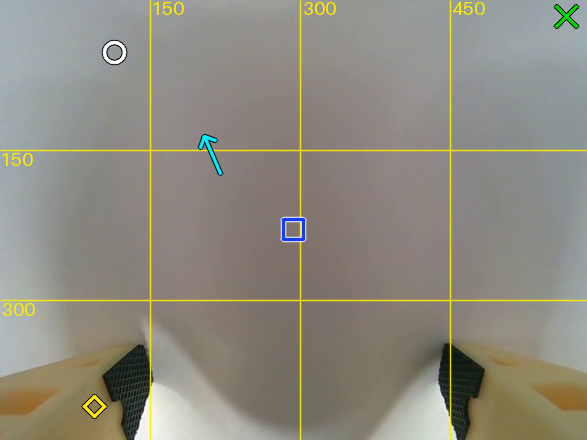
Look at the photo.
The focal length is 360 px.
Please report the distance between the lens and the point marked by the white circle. About 7 cm
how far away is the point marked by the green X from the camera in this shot About 7 cm
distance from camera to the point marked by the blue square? About 8 cm
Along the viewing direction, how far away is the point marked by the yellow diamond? About 7 cm
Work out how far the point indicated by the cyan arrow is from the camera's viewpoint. About 8 cm
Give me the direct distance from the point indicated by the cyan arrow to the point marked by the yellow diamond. About 6 cm
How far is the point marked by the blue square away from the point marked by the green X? About 7 cm
